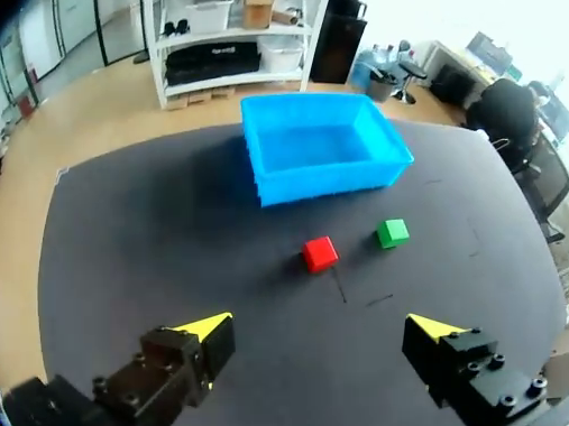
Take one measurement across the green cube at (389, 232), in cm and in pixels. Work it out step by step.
True size ≈ 4.3 cm
Endpoints: (378, 237), (407, 227)
Apparent size = √((407 - 378)² + (237 - 227)²) = 31 px
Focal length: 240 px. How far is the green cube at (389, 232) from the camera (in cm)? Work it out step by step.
Depth = focal length · true size / apparent size = 240 · 4.3 / 31 = 33.3 cm
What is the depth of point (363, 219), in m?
0.34
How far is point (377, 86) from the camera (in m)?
1.67
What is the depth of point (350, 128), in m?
0.42
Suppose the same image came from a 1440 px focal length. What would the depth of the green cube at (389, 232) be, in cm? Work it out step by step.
Depth = focal length · true size / apparent size = 1440 · 4.3 / 31 = 199.7 cm
